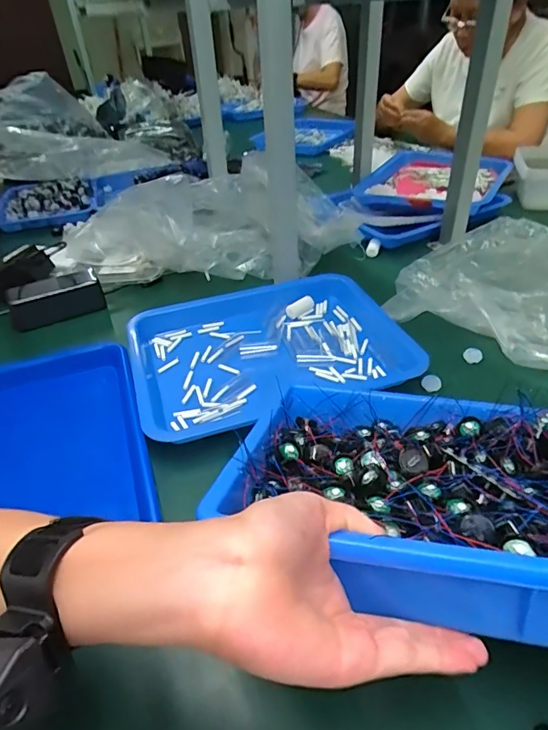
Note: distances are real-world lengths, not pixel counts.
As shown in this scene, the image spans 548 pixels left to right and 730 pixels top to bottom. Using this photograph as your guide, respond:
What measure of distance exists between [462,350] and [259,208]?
461 mm

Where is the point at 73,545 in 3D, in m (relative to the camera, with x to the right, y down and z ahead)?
(-0.101, 0.091, 0.235)

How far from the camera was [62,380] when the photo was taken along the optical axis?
1.919 ft

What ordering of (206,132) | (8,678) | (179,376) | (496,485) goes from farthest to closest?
(206,132) > (179,376) > (496,485) > (8,678)

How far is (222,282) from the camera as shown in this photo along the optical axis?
771mm

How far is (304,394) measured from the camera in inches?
18.88

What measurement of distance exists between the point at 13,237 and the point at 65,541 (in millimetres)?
979

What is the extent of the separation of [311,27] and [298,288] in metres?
2.134

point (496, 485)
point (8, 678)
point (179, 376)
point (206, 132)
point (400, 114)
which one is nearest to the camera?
point (8, 678)

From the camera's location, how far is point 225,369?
58.6cm

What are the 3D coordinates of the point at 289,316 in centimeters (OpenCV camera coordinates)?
(2.2, -6.9, 67.2)

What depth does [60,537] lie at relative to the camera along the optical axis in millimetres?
238

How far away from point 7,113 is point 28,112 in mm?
47

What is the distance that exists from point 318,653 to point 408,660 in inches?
1.94

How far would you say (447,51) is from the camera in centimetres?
143.2

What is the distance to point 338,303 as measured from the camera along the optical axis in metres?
0.693

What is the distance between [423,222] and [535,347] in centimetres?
38.8

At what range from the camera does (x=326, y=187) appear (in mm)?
1278

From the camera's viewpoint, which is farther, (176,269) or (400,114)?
(400,114)

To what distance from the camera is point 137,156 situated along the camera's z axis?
123.5 cm

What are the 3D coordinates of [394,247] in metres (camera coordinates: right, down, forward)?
(0.221, -0.217, 0.859)

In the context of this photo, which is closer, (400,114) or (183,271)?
(183,271)

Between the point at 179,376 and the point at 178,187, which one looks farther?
the point at 178,187
